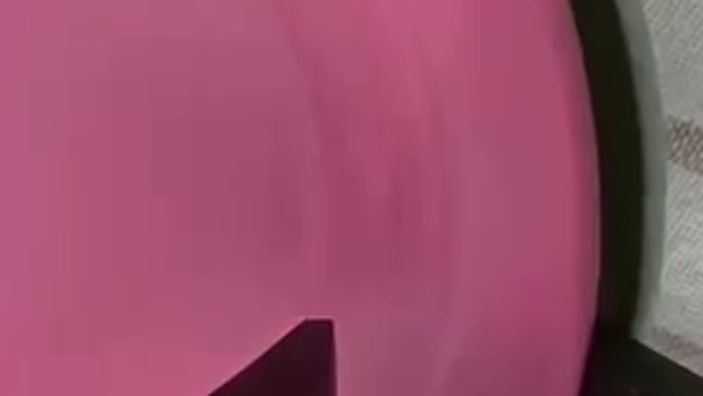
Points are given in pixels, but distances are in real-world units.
The direct distance between pixel (236, 109) and pixel (604, 18) works out to 2.4 inches.
As far as I can tell, pixel (604, 18) is 5.0 inches from the camera.
The depth of pixel (338, 3) minus the depth of pixel (288, 347) comes out to 1.1 inches.
A straight line from pixel (369, 377) to pixel (338, 3) would be 2.3 inches long.
In the real scene, pixel (356, 261) and pixel (66, 354) are separated by 2.3 inches, point to point.
The distance from the camera to pixel (236, 109) is 5.2 inches.
